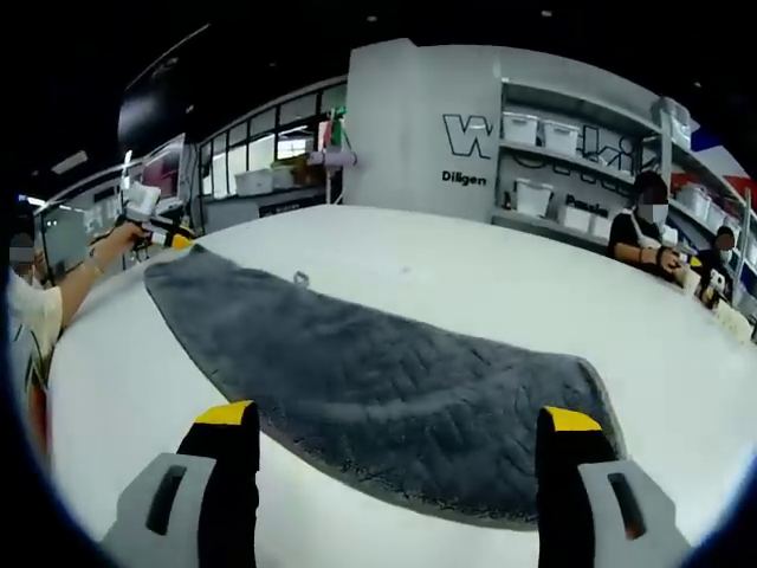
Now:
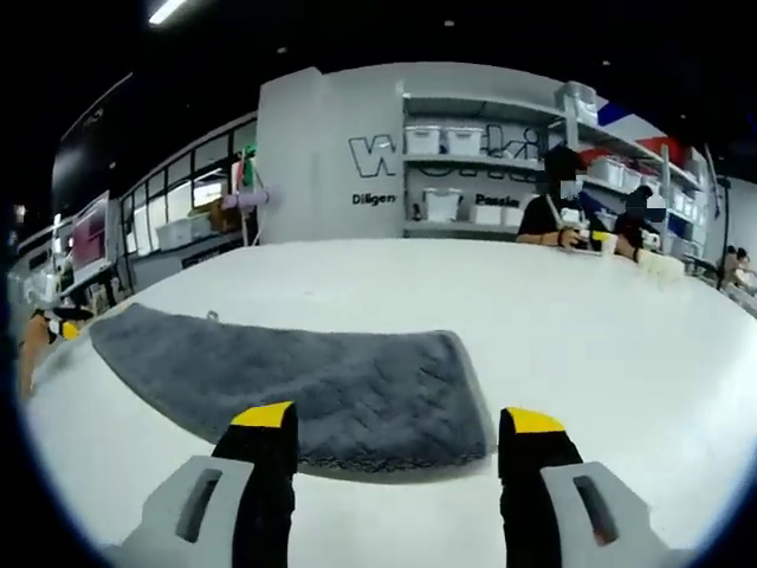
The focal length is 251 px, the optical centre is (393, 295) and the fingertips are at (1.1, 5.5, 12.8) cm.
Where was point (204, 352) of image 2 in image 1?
[297, 330]
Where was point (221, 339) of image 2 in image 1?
[320, 316]
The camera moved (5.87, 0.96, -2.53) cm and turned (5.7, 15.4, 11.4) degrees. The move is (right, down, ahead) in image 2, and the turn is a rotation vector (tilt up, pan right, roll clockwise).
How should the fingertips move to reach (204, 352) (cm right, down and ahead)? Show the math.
Match in image 1: (297, 330)
Lens distortion: too large to triangulate
Depth by eye ≈ 22.5 cm
Right of the camera ≈ -22.1 cm
Down from the camera ≈ 6.6 cm
From the fingertips = (right, down, depth) - fingertips = (-22.1, 6.6, 22.5) - (1.1, 5.5, 12.8) = (-23.2, 1.1, 9.7) cm
Would closing now pinch that exact spot? no
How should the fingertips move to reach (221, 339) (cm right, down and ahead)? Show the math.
Match in image 1: (320, 316)
Lens distortion: too large to triangulate
Depth by eye ≈ 25.0 cm
Right of the camera ≈ -20.9 cm
Down from the camera ≈ 5.3 cm
From the fingertips = (right, down, depth) - fingertips = (-20.9, 5.3, 25.0) - (1.1, 5.5, 12.8) = (-22.0, -0.2, 12.2) cm
Would closing now pinch that exact spot? no
